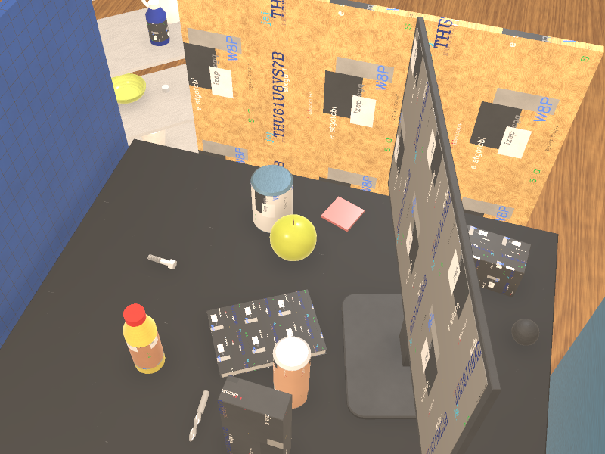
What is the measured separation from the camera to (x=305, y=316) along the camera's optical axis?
3.597ft

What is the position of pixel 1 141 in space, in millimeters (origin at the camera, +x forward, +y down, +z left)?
(989, -127, 445)

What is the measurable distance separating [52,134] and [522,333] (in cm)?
83.5

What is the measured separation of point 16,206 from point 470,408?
78.0 centimetres

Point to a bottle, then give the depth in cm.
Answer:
[143,340], 96.8 cm

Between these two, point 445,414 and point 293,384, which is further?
point 293,384

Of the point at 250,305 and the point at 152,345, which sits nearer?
the point at 152,345

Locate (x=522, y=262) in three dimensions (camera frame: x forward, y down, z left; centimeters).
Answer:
(110.4, 5.8, -36.4)

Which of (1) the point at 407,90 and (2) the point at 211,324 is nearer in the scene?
(1) the point at 407,90

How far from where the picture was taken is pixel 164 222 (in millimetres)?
1235

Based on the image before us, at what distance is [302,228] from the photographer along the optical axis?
3.734ft

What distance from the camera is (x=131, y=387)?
1.031 metres

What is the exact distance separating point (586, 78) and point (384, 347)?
690mm

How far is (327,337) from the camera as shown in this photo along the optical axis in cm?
109.1

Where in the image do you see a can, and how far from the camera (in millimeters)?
(271, 195), 1139 millimeters

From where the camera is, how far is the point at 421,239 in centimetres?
85.8

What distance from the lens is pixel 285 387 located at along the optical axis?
95.4 cm

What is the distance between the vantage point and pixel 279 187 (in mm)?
1147

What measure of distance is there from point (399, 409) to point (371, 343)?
0.117 meters
